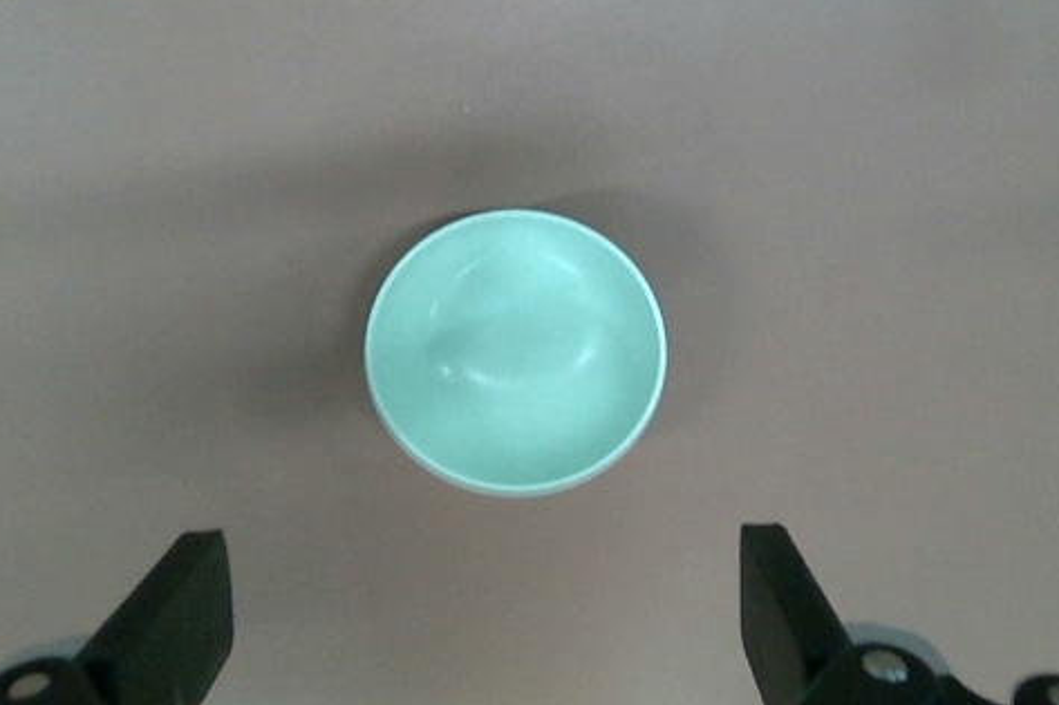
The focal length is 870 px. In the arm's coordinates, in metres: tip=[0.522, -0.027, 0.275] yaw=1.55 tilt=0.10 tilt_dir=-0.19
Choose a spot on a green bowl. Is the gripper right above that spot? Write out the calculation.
Green bowl: pixel (516, 356)
Where the gripper would land: (522, 246)
Gap right in the image ~ -0.004 m
Gap up in the image ~ -0.054 m
Image right, in the arm's axes = (cos(yaw), sin(yaw)) = (cos(1.55), sin(1.55)) = (0.021, 1.000)
Image up, in the arm's axes = (-sin(yaw), cos(yaw)) = (-1.000, 0.021)
Move = gap right * image right + gap up * image up = -0.004 * (0.021, 1.000) + (-0.054) * (-1.000, 0.021) = (0.054, -0.005) m
Goal = tip + move = (0.522, -0.027) + (0.054, -0.005) = (0.576, -0.032) m
Distance to move = sqrt(0.054**2 + (-0.005)**2) = 0.054 m
Lined up (within 0.02 m)? 0.054 >= 0.02, so no
